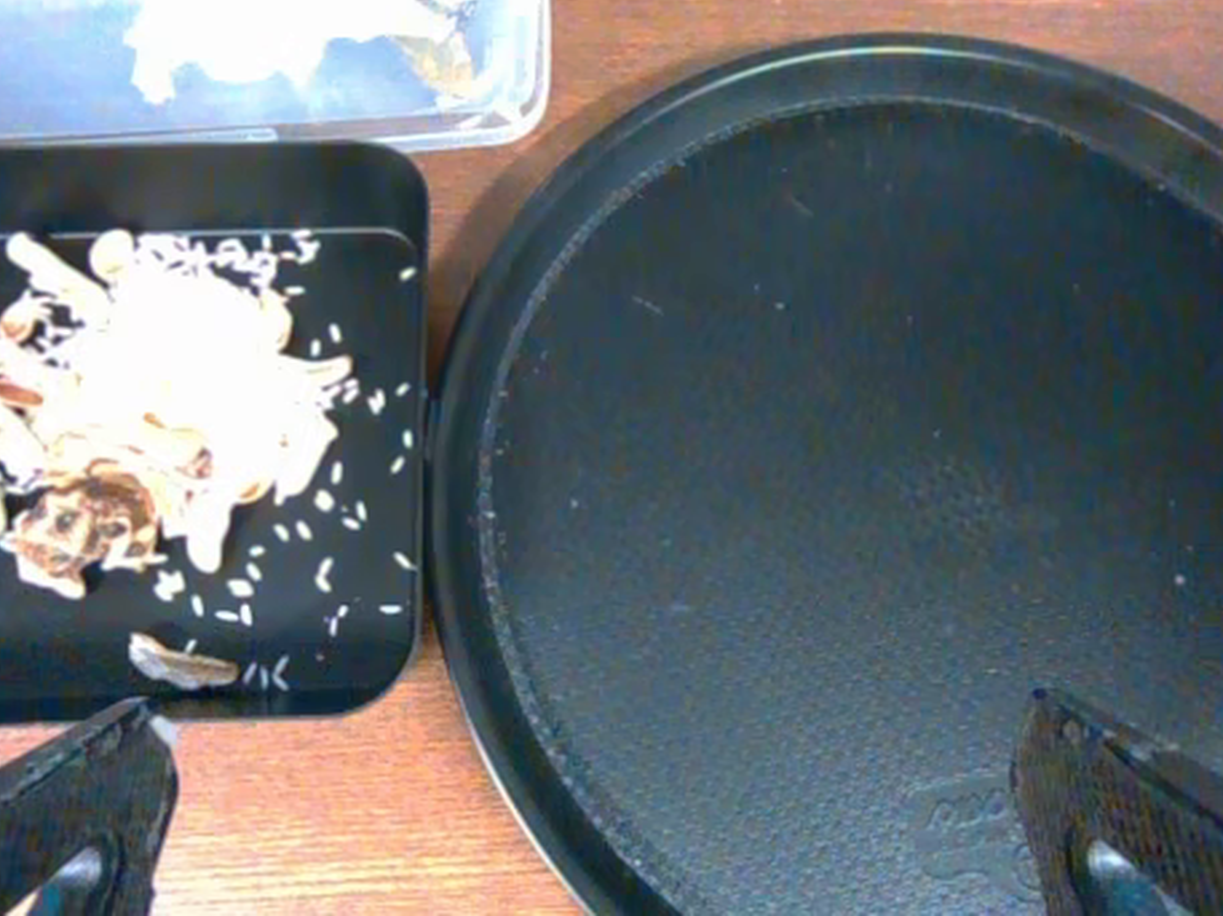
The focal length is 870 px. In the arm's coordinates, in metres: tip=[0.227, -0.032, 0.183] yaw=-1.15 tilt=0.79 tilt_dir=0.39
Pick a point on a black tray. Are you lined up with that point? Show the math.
Black tray: at (1, 652)
Going straight down, the gripper lands at: (579, 737)
Error right in the picture ~ -0.185 m
Error up in the picture ~ 0.023 m
Picture right, in the arm's axes = (cos(yaw), sin(yaw)) = (cos(-1.15), sin(-1.15)) = (0.408, -0.913)
Picture up, in the arm's axes = (-sin(yaw), cos(yaw)) = (0.913, 0.408)
Move = error right * picture right + error up * picture up = -0.185 * (0.408, -0.913) + 0.023 * (0.913, 0.408) = (-0.054, 0.178) m
New position = tip + move = (0.227, -0.032) + (-0.054, 0.178) = (0.173, 0.146) m
Distance to move = sqrt((-0.054)**2 + 0.178**2) = 0.186 m
Lined up (within 0.02 m)? 0.186 >= 0.02, so no
